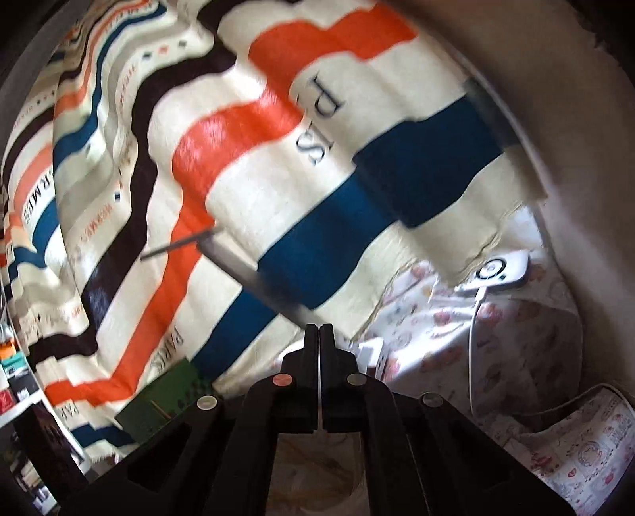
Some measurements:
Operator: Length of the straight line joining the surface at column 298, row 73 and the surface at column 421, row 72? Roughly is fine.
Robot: My estimate is 12 cm.
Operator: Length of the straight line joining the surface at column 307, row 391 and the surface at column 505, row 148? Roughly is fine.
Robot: My estimate is 24 cm.
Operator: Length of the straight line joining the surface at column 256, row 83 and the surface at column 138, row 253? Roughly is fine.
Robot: My estimate is 35 cm.
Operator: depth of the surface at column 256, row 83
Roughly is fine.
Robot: Its depth is about 21 cm.
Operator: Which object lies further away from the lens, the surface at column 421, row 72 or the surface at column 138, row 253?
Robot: Looks like the surface at column 138, row 253.
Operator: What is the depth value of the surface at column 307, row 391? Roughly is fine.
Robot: 8 cm or so.
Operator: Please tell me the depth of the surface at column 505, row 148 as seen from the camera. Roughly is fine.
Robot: I'd estimate 15 cm.
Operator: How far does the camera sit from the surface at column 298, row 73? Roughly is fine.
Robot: The surface at column 298, row 73 sits about 14 cm away.
